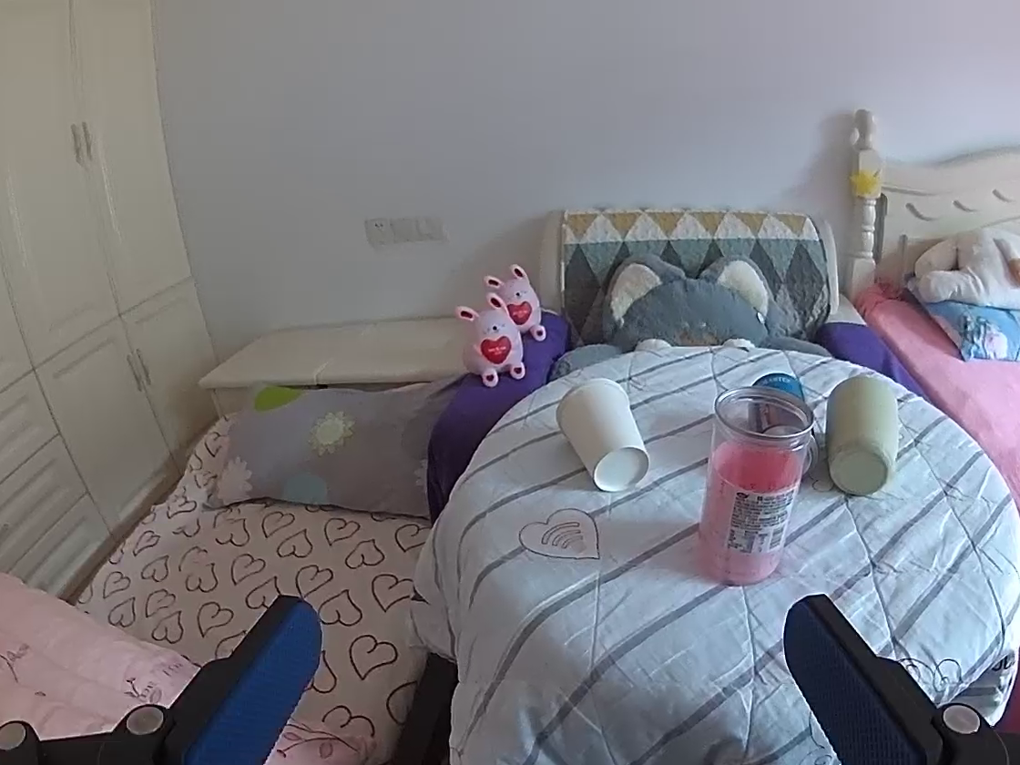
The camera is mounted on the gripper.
(1) How much is the distance from the white paper cup at (603, 433) to the pale green cup at (861, 433)?
Solution: 23.3 centimetres.
(2) How far should the jaws open to grab the white paper cup at (603, 433)?
Solution: 6.1 centimetres.
(3) How much distance separates the camera from the white paper cup at (603, 433)?
Solution: 49.2 centimetres.
(4) How long is the white paper cup at (603, 433) physically?
Solution: 10.8 centimetres.
(5) Camera distance of the pale green cup at (861, 433)?
Solution: 44.1 centimetres.
